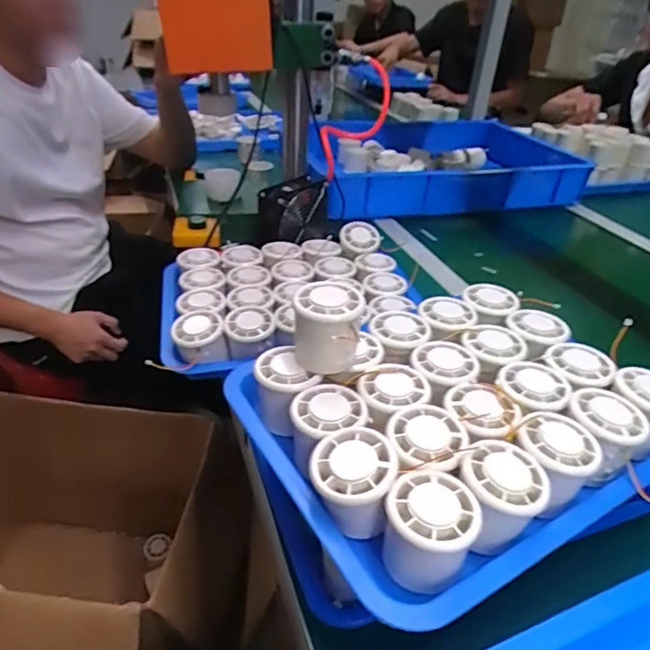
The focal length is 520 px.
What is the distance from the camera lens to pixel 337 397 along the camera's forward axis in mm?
403

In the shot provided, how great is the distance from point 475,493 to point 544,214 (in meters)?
0.953

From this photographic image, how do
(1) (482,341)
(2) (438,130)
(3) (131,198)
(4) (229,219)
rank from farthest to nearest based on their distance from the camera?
(3) (131,198), (2) (438,130), (4) (229,219), (1) (482,341)

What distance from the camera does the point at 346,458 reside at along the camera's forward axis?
345mm

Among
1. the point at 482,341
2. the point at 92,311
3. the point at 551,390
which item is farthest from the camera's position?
the point at 92,311

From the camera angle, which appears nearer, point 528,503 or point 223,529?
point 528,503

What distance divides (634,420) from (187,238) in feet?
2.044

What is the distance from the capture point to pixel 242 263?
0.708 metres

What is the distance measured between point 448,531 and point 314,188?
2.054 ft

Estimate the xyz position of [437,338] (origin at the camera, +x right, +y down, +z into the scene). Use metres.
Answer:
(0.103, 0.012, 0.477)

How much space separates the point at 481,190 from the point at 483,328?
67.2cm

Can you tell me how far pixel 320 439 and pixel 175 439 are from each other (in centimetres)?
70.5

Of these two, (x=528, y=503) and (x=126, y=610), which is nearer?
(x=528, y=503)

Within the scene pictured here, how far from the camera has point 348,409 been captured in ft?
1.289

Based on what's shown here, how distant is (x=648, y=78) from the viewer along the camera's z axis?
1643 mm

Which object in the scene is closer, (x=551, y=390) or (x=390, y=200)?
(x=551, y=390)

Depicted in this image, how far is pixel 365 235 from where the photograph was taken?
0.764 m

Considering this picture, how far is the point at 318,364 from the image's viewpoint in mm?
421

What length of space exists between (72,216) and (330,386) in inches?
31.82

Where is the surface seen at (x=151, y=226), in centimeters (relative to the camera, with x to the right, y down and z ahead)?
(-57.6, -32.7, 173.2)

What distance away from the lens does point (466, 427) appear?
381 mm

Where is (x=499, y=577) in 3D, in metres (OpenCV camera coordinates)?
(0.105, 0.151, 0.314)

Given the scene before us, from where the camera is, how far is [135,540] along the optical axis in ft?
3.935
